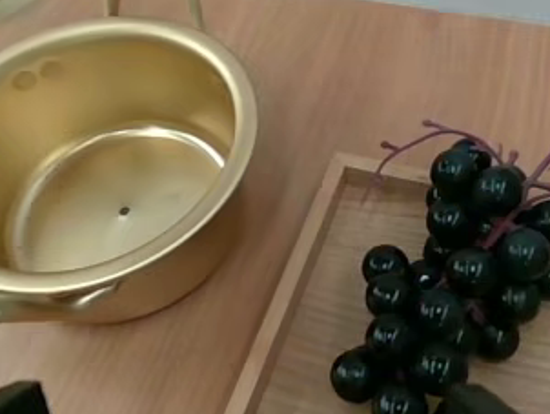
The spot at pixel 305,39 appears at a camera distance of 452 mm.
Seen from the camera, of the spot at pixel 376,323 and the spot at pixel 132,376 the further one is the spot at pixel 132,376.
The estimated distance from the spot at pixel 181,48 to the spot at pixel 150,221 is 89 mm.
Between the spot at pixel 310,134 and the spot at pixel 376,360, the one lying at greater depth is the spot at pixel 310,134.
Measured from the camera, the spot at pixel 181,48 is 358 mm away.
The spot at pixel 376,360 and the spot at pixel 305,39 sit about 248 mm from each other.
